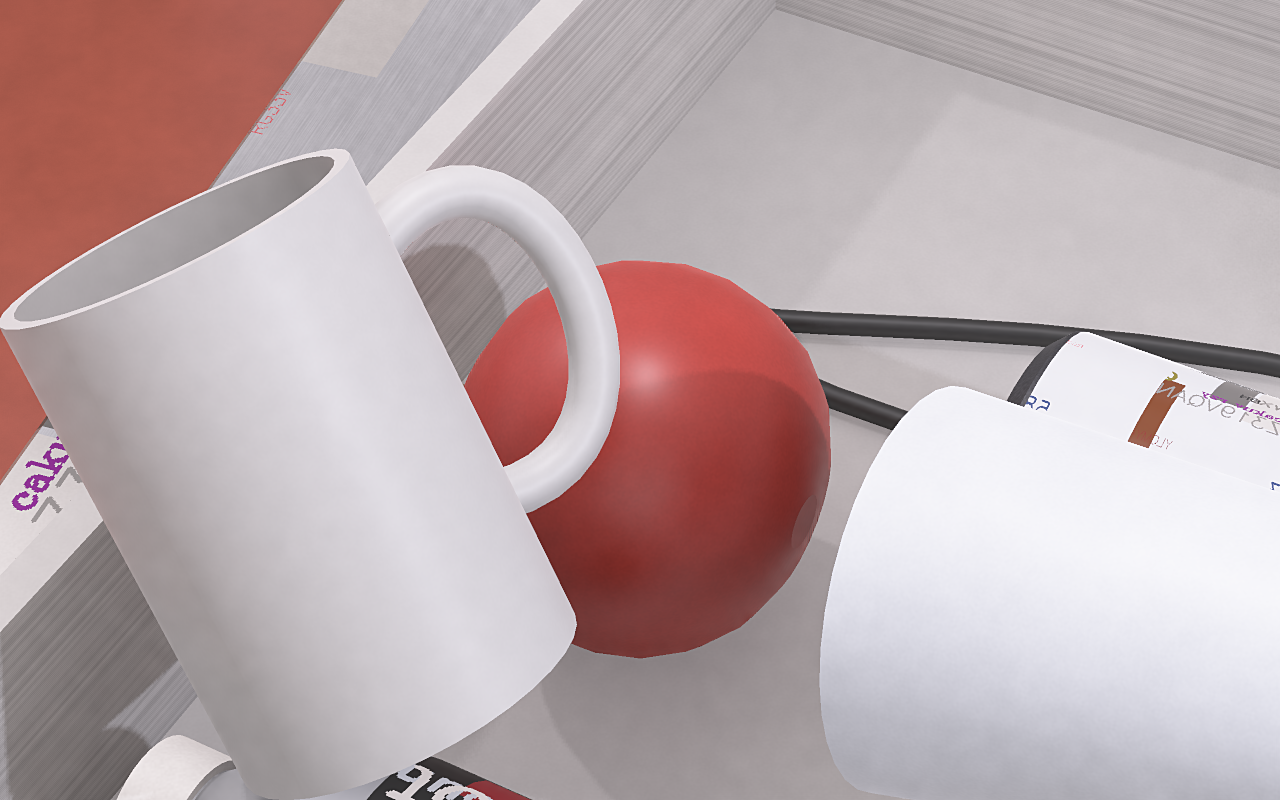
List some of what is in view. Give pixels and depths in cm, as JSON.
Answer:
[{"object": "mug", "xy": [319, 460], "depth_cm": 48.6}]

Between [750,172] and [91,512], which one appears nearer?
[91,512]

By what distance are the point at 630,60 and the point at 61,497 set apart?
0.18 m

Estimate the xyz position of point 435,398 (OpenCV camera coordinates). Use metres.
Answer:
(-0.036, 0.000, 0.503)

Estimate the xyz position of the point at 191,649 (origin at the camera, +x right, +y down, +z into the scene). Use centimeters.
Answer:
(-8.0, 4.5, 50.6)

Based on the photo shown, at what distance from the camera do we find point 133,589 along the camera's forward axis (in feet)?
1.87

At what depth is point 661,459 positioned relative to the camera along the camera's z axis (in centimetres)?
56.1

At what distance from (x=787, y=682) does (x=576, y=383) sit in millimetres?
104

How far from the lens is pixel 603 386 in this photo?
1.781 feet

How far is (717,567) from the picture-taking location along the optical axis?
1.872 feet

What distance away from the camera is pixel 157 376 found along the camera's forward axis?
47.9cm

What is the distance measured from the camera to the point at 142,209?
2.08 meters

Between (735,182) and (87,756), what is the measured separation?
243 mm

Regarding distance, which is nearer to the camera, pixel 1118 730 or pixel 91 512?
pixel 1118 730

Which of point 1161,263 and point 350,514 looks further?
point 1161,263

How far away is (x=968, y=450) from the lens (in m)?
0.50

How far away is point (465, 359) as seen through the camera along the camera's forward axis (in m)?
0.68

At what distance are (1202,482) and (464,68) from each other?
329 mm
